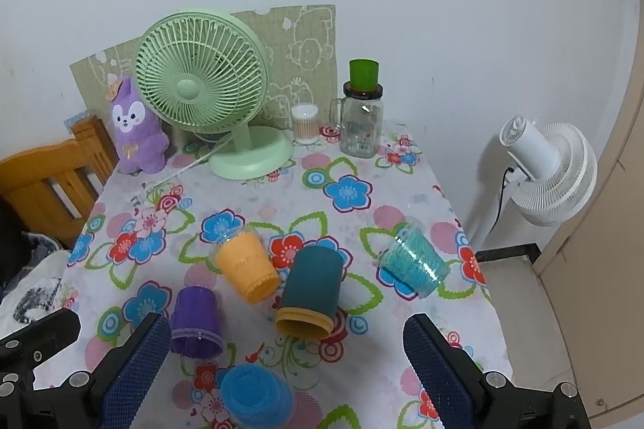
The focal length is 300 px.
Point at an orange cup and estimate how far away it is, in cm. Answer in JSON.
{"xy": [248, 263], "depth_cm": 35.9}
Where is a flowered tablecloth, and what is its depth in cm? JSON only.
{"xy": [385, 409], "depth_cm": 27.8}
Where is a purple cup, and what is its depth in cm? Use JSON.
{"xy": [197, 321], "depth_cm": 30.5}
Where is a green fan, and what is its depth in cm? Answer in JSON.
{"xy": [202, 77], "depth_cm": 35.6}
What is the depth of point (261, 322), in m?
0.37
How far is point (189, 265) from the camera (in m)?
0.44
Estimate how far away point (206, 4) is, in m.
0.43
